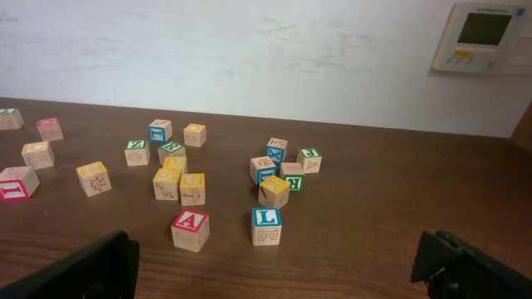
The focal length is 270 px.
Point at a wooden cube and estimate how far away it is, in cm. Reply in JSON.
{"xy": [191, 231], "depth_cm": 27.8}
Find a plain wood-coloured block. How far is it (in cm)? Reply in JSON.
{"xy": [37, 154], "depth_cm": 39.3}
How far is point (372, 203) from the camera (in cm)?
38.9
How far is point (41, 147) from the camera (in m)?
0.397
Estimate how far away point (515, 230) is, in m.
0.365
